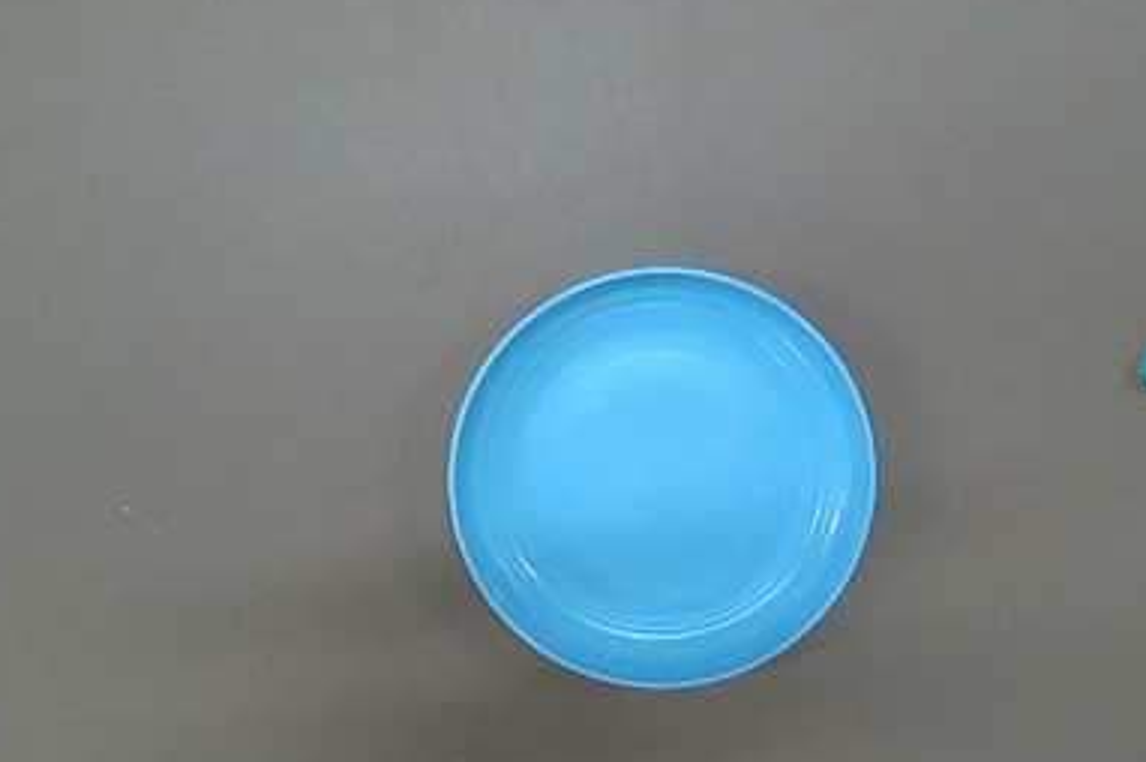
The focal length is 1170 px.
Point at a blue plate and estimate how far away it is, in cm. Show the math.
Location: (661, 481)
Endpoints: (471, 573), (852, 382)
Size in pixels = sqrt((852 - 471)^2 + (573 - 382)^2) = 426 px
Actual size ≈ 19.7 cm
Depth = focal length * actual size / size in pixels = 1170 * 19.7 / 426 = 54.1 cm
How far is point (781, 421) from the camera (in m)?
0.553
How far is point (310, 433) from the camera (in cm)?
55.6
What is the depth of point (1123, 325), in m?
0.559
